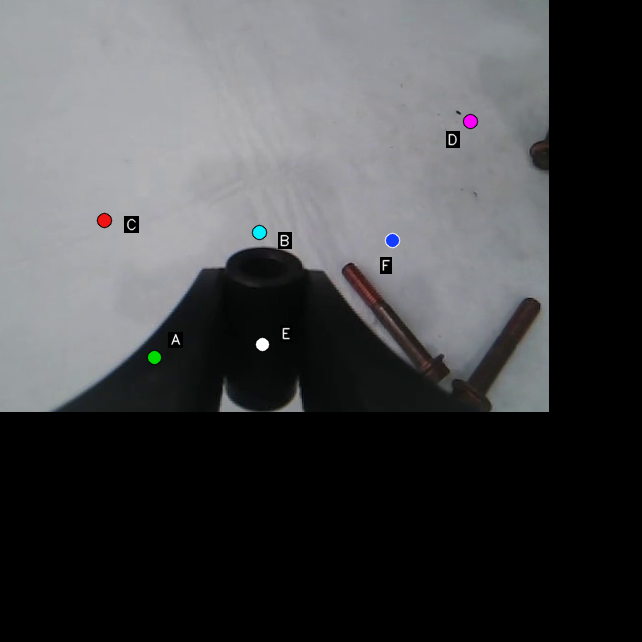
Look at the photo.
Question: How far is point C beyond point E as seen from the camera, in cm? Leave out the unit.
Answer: 19.4

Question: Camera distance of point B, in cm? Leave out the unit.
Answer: 29.7

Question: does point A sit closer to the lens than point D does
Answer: yes

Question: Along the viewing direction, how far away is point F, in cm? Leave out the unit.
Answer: 29.5

